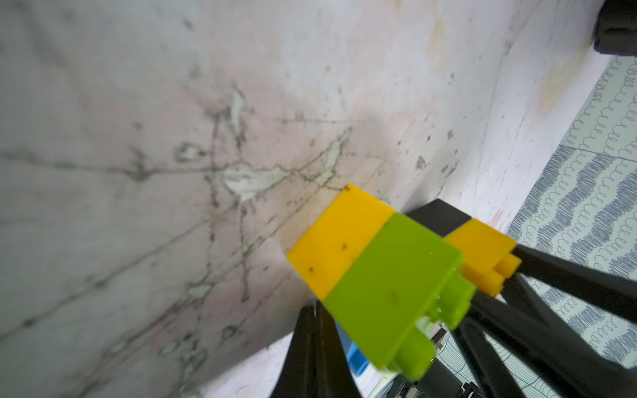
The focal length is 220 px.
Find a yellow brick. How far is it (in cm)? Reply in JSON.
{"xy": [334, 241], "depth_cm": 6.7}
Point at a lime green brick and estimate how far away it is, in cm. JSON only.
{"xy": [401, 284], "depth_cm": 5.4}
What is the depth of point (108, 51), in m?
0.031
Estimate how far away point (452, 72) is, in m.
0.089
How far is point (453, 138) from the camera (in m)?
0.116
